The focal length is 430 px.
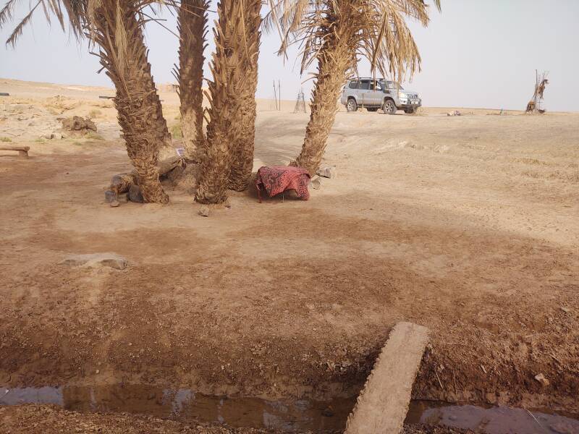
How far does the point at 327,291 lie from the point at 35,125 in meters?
17.6

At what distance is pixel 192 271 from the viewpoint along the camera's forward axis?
4492 millimetres

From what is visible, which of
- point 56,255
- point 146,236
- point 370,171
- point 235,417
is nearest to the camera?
point 235,417

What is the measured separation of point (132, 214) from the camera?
6789 mm

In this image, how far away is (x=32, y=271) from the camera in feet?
14.3

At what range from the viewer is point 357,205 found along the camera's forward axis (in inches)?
296

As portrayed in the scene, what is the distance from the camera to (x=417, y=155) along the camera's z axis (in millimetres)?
12070

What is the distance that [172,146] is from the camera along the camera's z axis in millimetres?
9305

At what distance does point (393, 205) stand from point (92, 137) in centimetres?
1367

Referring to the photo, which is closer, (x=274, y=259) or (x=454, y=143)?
(x=274, y=259)

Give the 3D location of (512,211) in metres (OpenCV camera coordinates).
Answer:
(3.69, -0.09, 7.04)

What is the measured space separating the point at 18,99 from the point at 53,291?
946 inches

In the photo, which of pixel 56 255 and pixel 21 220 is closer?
pixel 56 255

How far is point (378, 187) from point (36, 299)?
691cm

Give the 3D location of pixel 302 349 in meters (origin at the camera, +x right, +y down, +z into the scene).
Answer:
(0.10, 1.02, 3.28)

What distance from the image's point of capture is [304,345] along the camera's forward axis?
332 cm

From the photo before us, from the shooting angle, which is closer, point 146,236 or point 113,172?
point 146,236

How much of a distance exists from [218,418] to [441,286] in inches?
99.4

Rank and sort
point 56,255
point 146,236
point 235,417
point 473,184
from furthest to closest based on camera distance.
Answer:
point 473,184, point 146,236, point 56,255, point 235,417

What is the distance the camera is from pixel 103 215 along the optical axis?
6.70m

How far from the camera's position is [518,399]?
300 cm

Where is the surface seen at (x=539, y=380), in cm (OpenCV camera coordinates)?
(181, 118, 308)

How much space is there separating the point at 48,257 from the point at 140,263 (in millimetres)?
1053
